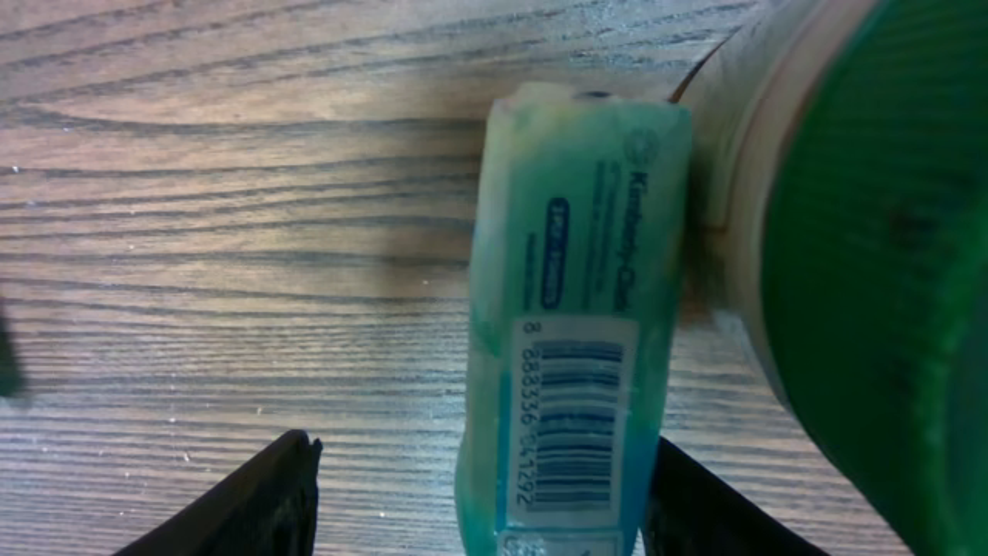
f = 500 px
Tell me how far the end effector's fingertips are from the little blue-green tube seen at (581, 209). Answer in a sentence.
The gap is 5.7 cm.
